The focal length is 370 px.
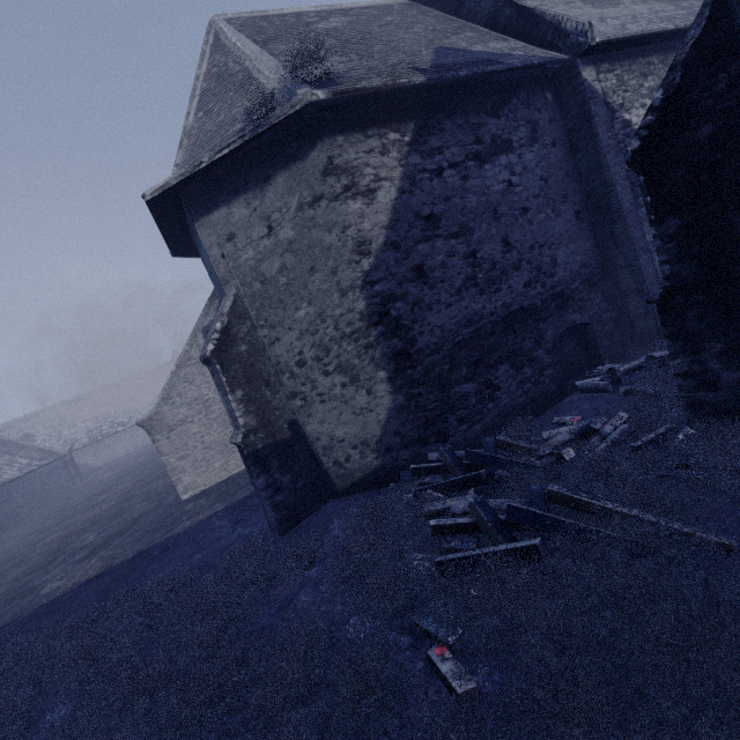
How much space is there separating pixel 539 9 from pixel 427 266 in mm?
6529

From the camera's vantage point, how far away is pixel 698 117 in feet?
13.4

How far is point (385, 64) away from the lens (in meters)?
7.32

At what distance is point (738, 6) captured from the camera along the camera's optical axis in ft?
11.6

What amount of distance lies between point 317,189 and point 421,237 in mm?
2153

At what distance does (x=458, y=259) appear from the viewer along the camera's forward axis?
7531mm

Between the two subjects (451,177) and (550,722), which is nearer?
(550,722)

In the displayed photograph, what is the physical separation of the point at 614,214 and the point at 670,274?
4813mm

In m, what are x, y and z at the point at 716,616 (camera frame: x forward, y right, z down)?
(2.75, 2.57, 1.83)

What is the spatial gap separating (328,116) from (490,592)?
7686 mm

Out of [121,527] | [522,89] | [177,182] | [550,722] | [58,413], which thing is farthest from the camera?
[58,413]

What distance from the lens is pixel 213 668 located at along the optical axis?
4.36 metres

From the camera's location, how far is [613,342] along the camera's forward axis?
932 cm

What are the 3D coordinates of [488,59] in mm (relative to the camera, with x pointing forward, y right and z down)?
(7637, 2446, -6408)

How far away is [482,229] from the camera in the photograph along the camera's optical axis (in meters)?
7.77

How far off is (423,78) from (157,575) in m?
11.6

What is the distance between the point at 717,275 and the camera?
447cm

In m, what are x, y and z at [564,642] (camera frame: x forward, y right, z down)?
(3.17, 1.67, 2.34)

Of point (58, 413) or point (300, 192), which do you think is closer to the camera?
point (300, 192)

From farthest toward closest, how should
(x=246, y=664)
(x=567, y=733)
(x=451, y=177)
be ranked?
(x=451, y=177)
(x=246, y=664)
(x=567, y=733)

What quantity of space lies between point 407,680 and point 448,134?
8789mm

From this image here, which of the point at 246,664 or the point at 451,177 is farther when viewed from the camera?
the point at 451,177

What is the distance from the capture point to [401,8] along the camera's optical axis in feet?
34.2
